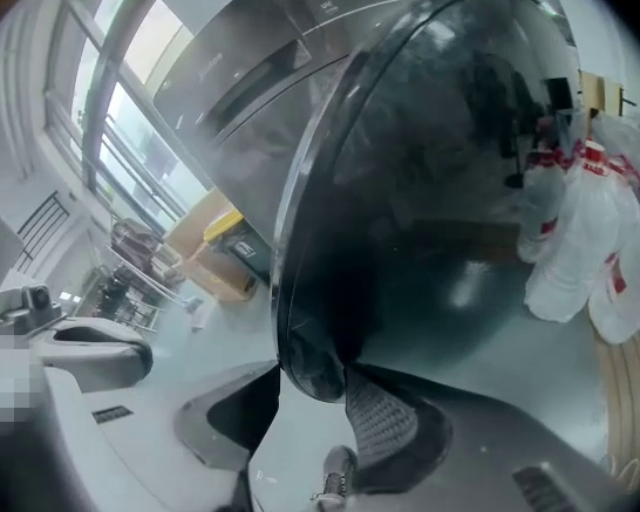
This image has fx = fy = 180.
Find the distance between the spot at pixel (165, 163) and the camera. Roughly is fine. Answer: 1.35 meters
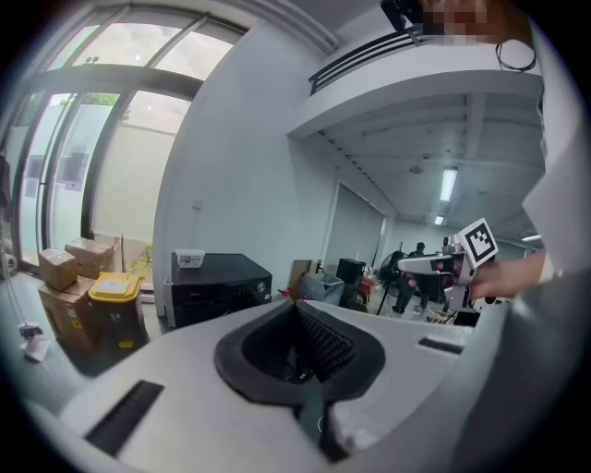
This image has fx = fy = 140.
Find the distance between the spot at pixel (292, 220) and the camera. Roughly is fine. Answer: 1.89 meters
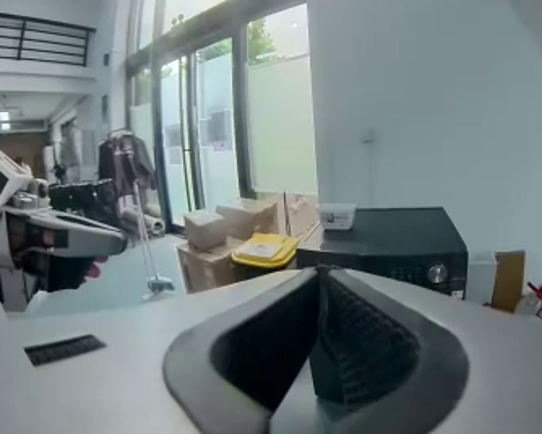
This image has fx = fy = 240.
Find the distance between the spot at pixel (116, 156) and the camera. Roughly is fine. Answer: 2.92 meters
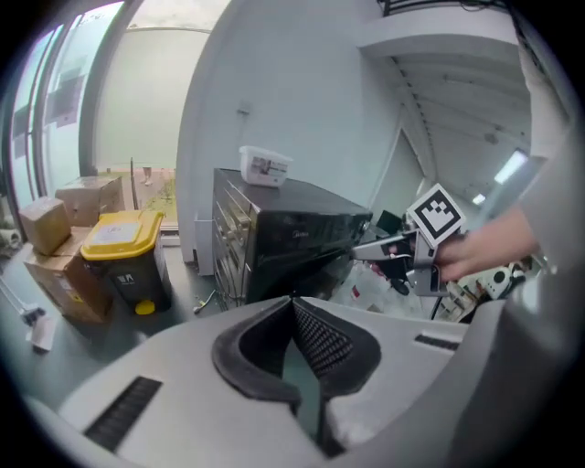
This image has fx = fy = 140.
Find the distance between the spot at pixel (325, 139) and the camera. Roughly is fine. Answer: 1.08 meters
